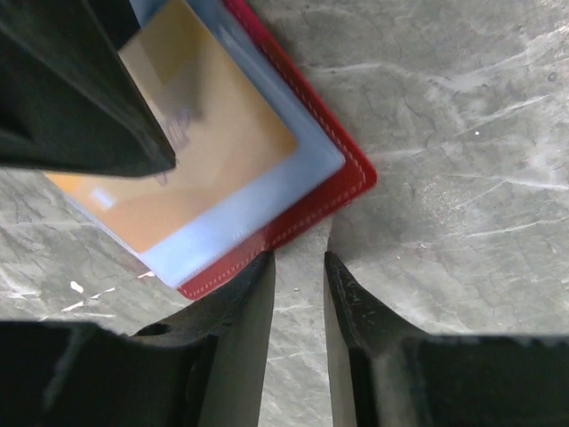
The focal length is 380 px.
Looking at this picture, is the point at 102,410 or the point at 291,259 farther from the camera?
the point at 291,259

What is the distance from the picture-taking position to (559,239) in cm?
12.6

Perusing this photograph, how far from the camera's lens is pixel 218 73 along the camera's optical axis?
120 millimetres

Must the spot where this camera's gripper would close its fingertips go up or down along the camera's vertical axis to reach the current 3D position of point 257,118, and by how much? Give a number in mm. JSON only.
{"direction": "up", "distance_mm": 49}

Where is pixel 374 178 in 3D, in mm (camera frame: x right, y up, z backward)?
(31, 12, -130)

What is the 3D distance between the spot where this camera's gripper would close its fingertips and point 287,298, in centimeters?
2.6

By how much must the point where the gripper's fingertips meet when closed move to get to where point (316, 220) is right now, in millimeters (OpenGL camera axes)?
(6, 16, 8)

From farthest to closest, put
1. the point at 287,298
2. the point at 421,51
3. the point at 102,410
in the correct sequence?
the point at 287,298 → the point at 421,51 → the point at 102,410

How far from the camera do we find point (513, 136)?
114 mm

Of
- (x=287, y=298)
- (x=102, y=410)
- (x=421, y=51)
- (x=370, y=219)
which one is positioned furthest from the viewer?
(x=287, y=298)

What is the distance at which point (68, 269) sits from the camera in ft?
0.625

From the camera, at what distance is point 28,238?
187 millimetres

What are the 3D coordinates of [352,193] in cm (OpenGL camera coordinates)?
(2.4, 0.7, -13.4)

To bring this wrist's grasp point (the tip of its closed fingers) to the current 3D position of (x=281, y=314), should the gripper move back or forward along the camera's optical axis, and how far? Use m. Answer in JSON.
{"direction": "forward", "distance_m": 0.024}

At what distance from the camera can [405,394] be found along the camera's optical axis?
0.034m

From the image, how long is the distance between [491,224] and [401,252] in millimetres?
33

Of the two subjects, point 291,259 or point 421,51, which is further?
point 291,259

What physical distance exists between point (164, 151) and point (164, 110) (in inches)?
1.23

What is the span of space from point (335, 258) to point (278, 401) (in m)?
0.114

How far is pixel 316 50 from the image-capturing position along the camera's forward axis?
0.381 ft

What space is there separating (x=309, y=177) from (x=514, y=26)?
0.074 metres

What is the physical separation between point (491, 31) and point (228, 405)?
115 mm

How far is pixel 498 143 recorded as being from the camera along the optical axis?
0.380ft

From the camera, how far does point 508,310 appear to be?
14.5 centimetres

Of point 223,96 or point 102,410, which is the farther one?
point 223,96

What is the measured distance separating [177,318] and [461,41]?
105mm

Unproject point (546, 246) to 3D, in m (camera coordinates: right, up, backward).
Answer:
(0.093, -0.012, -0.128)
